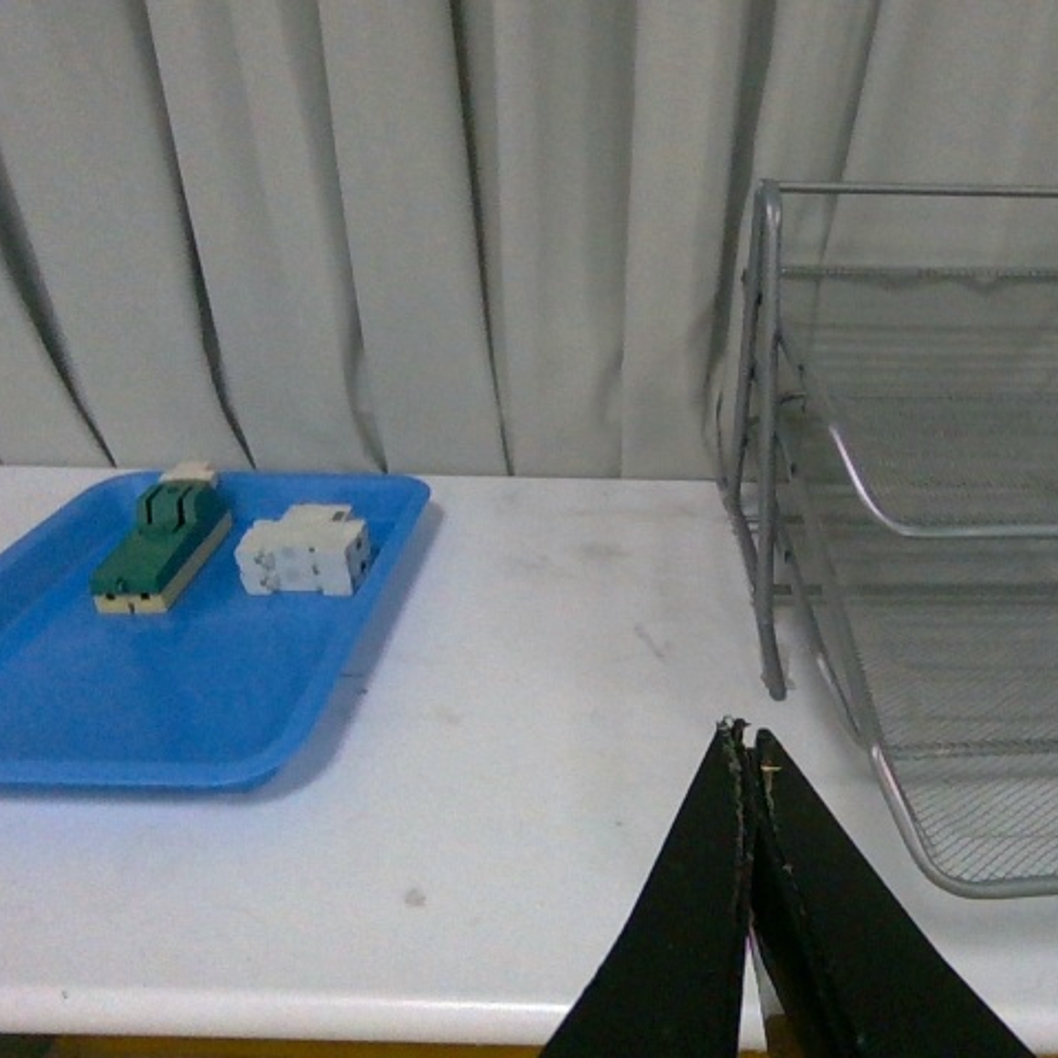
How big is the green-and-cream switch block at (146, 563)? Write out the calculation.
True size ≈ 11.6 cm
Endpoints: (107, 614), (212, 478)
Size in pixels = √((212 − 107)² + (614 − 478)²) = 172 px
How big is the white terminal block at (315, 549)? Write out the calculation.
True size ≈ 8.1 cm
Endpoints: (236, 547), (369, 551)
Size in pixels = √((369 − 236)² + (551 − 547)²) = 133 px
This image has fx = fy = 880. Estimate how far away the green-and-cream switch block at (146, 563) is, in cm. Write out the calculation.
Distance = focal length × true size ÷ size in pixels = 880 × 11.6 ÷ 172 = 59.3 cm
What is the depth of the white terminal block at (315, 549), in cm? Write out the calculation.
Distance = focal length × true size ÷ size in pixels = 880 × 8.1 ÷ 133 = 53.6 cm
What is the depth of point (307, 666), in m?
0.512
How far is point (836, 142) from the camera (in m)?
0.590
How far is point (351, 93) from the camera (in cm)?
55.3
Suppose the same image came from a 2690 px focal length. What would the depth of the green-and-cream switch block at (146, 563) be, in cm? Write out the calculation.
Distance = focal length × true size ÷ size in pixels = 2690 × 11.6 ÷ 172 = 181.4 cm
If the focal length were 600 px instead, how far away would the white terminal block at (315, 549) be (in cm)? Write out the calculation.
Distance = focal length × true size ÷ size in pixels = 600 × 8.1 ÷ 133 = 36.5 cm
